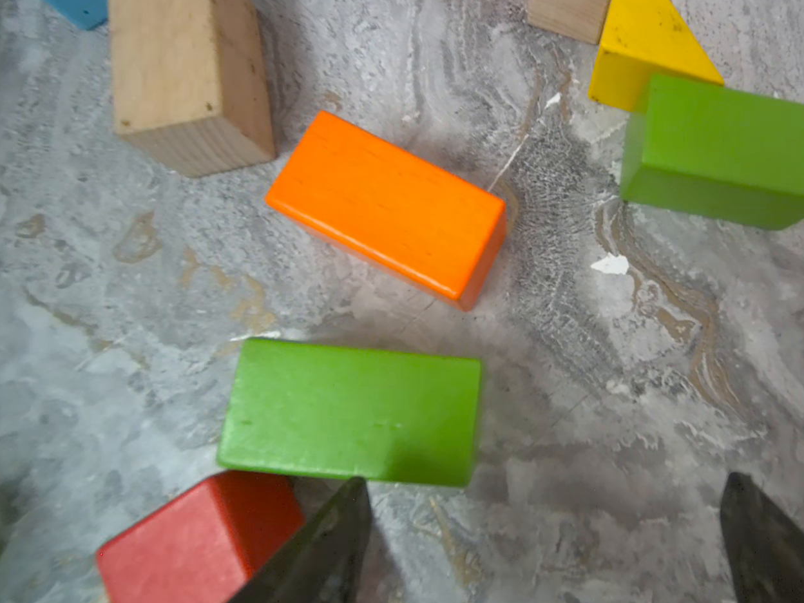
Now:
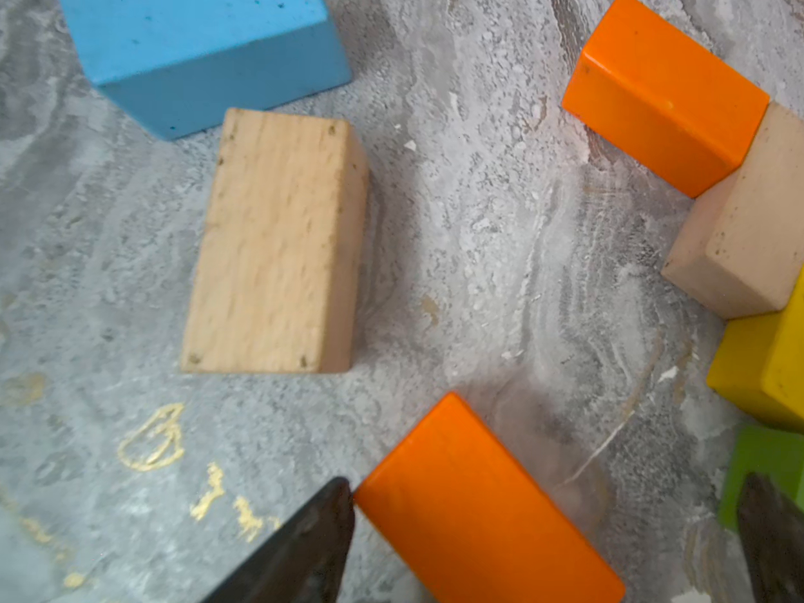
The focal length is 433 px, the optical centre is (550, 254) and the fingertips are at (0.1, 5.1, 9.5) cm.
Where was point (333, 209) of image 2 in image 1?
[207, 0]
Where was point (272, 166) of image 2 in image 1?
out of view
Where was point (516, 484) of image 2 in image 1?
[393, 153]
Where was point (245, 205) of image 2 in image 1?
[137, 12]
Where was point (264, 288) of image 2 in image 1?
[166, 65]
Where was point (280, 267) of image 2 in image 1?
[175, 48]
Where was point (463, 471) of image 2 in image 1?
[346, 157]
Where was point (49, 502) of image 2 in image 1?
[71, 297]
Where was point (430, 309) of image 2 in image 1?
[333, 99]
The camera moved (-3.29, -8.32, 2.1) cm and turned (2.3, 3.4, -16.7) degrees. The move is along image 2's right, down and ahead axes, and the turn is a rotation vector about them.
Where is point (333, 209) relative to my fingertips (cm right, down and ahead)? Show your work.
In image 1: (207, 0)
Lens distortion: small
Without the rotation = (207, 0) rotated by (-2.3, -3.4, 16.7) degrees = (262, -80)
Parallax in y = -80 - 209 = -289 px
Pixels from centre = -80 - 254 = -334 px
Depth = (focal length * move down - pixels from centre * move ahead) / parallax = (433 * (-8.32) - (-334) * 2.1) / (-289) = (-3602.56 - (-701.4)) / (-289) = -2901.16 / (-289) = 10.0 cm
Right of the camera = (x - centre x) * depth / focal length = (333 - 550) * 10.0 / 433 = -5.0 cm
Down from the camera = (y - centre y) * depth / focal length = (209 - 254) * 10.0 / 433 = -1.0 cm
Offset = (right, down, depth) - fingertips = (-5.0, -1.0, 10.0) - (0.1, 5.1, 9.5) = (-5.1, -6.1, 0.5) cm
Would closing now pinch that exact spot? no
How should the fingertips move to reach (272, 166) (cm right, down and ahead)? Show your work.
In image 1: out of view, so can't triangulate
Depth: about 10.5 cm
Right of the camera = (x - centre x) * depth / focal length = (272 - 550) * 10.5 / 433 = -6.7 cm
Down from the camera = (y - centre y) * depth / focal length = (166 - 254) * 10.5 / 433 = -2.1 cm
Offset = (right, down, depth) - fingertips = (-6.7, -2.1, 10.5) - (0.1, 5.1, 9.5) = (-6.8, -7.2, 1.0) cm
Would closing now pinch that exact spot? no
